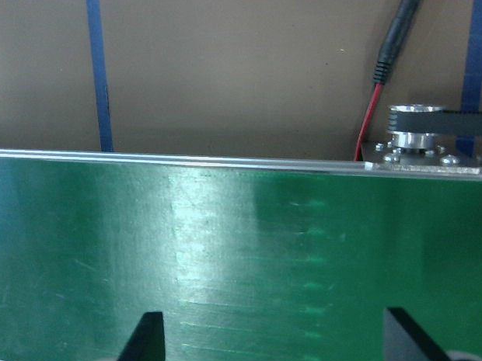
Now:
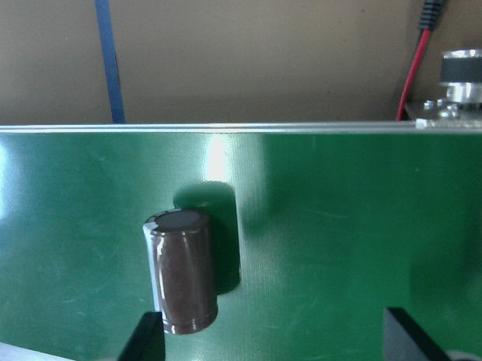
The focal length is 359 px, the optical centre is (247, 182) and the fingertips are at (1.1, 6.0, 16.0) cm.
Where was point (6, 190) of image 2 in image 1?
out of view
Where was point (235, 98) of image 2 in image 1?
[216, 132]
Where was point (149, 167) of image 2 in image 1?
[136, 194]
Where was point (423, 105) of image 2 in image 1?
[375, 147]
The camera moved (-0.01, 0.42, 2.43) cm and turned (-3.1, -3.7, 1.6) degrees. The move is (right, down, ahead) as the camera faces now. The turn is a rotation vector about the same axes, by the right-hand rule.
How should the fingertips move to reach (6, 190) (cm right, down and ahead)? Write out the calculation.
In image 1: out of view, so can't triangulate
Depth ≈ 21.0 cm
Right of the camera = (x - centre x) * depth / focal length = (6 - 247) * 21.0 / 359 = -14.1 cm
Down from the camera = (y - centre y) * depth / focal length = (190 - 182) * 21.0 / 359 = 0.5 cm
Offset = (right, down, depth) - fingertips = (-14.1, 0.5, 21.0) - (1.1, 6.0, 16.0) = (-15.2, -5.5, 5.0) cm
Would closing now pinch that exact spot? no
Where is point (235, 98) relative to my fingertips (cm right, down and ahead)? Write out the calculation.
In image 1: (216, 132)
Lens distortion: small
Corrected for the turn = (216, 132) rotated by (3.1, 3.7, -1.6) degrees = (237, 113)
Parallax in y = 113 - 98 = 15 px
Pixels from centre = 113 - 182 = -69 px
Depth = (focal length * move down - pixels from centre * move ahead) / parallax = (359 * 0.42 - (-69) * 2.43) / 15 = (150.78 - (-167.67)) / 15 = 318.45 / 15 = 21.2 cm
Right of the camera = (x - centre x) * depth / focal length = (235 - 247) * 21.2 / 359 = -0.7 cm
Down from the camera = (y - centre y) * depth / focal length = (98 - 182) * 21.2 / 359 = -5.0 cm
Offset = (right, down, depth) - fingertips = (-0.7, -5.0, 21.2) - (1.1, 6.0, 16.0) = (-1.8, -11.0, 5.2) cm
Would closing now pinch that exact spot? no
